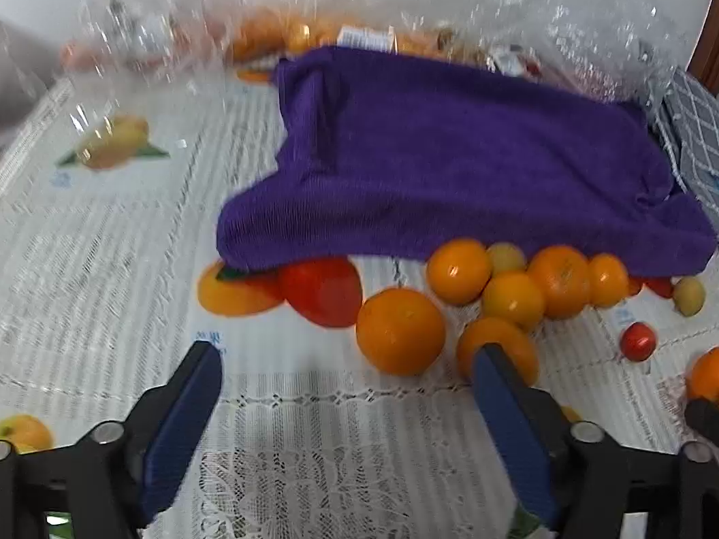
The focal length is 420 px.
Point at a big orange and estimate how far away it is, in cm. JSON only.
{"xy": [400, 330], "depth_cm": 17.1}
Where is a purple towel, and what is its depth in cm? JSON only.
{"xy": [457, 169], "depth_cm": 29.5}
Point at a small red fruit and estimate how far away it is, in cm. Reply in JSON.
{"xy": [638, 340], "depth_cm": 19.1}
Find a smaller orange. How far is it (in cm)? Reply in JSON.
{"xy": [520, 346], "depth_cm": 17.2}
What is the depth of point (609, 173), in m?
0.333
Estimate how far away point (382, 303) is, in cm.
17.9
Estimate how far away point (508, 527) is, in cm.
13.3
